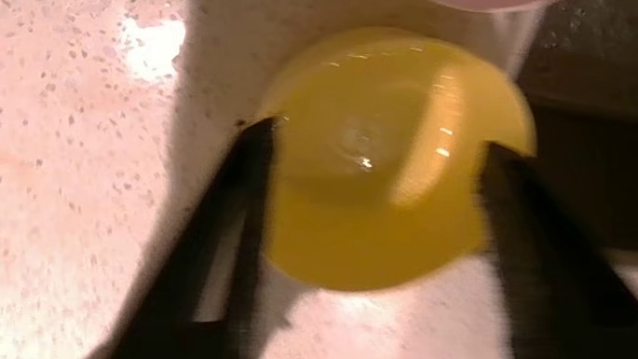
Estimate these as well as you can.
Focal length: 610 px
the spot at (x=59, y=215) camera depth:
28.9 centimetres
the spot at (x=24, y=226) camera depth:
29.0 centimetres
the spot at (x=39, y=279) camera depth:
30.8 centimetres
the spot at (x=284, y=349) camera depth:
36.7 centimetres
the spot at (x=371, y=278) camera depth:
27.1 centimetres
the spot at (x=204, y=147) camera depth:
27.4 centimetres
